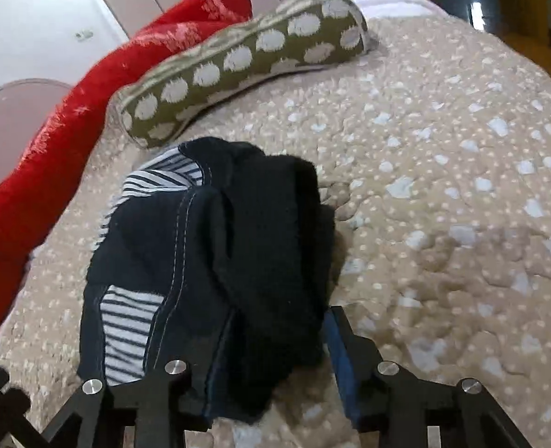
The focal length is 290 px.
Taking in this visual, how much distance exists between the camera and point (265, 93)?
0.371 meters

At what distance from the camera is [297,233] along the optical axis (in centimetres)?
13.0

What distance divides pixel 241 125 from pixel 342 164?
173mm

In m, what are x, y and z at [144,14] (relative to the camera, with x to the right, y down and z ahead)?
(-1.061, -1.708, 1.680)

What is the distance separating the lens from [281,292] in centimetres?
12.2

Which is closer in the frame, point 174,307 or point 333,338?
point 333,338

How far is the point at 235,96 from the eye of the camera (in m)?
0.416

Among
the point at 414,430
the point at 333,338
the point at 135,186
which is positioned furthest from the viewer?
the point at 135,186

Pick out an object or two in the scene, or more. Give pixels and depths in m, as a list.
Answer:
- pants (211,253): 0.126 m
- beige quilt (472,207): 0.133 m

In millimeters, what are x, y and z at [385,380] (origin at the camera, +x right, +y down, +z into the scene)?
(31, 43, 67)

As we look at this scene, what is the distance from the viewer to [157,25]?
2.862ft

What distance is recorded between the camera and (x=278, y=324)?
0.382ft

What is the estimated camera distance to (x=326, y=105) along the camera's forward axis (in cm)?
28.3

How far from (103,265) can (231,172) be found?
9.2cm

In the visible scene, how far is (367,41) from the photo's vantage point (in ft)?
1.122

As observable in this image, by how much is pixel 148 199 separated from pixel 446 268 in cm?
16.1

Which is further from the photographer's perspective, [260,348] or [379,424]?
[260,348]

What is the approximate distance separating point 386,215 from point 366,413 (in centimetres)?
11.9
